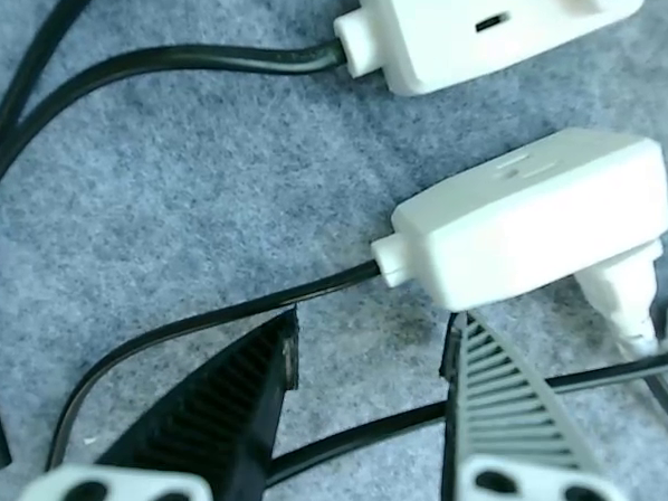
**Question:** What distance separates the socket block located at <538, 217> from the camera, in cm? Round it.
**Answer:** 10 cm.

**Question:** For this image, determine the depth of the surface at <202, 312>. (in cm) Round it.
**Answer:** 12 cm.

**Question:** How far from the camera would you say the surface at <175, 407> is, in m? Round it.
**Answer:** 0.09 m.

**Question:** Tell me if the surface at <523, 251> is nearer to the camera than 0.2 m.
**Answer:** Yes.

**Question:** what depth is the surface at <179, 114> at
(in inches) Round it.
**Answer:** 4 in.

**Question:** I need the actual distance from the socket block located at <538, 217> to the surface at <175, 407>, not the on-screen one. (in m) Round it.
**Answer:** 0.08 m.

